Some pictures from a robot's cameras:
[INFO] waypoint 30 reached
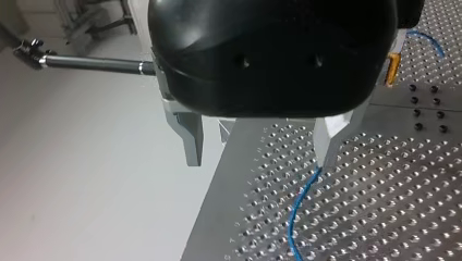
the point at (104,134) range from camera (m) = 1.63
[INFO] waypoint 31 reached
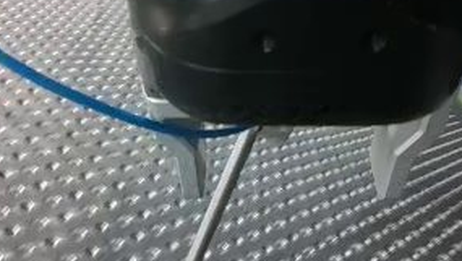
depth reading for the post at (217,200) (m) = 0.22
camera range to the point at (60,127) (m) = 0.34
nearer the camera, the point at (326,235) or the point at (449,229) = point at (326,235)
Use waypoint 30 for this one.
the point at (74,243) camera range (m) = 1.21
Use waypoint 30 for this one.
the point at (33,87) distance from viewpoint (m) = 2.01
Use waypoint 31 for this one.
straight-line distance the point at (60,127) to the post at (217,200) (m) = 0.17
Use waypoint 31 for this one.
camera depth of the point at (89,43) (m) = 0.48
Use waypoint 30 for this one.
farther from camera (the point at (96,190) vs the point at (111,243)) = point at (96,190)
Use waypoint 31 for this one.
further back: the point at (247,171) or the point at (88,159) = point at (247,171)
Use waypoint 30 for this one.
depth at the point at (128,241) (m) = 1.20
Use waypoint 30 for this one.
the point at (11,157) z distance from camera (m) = 1.58
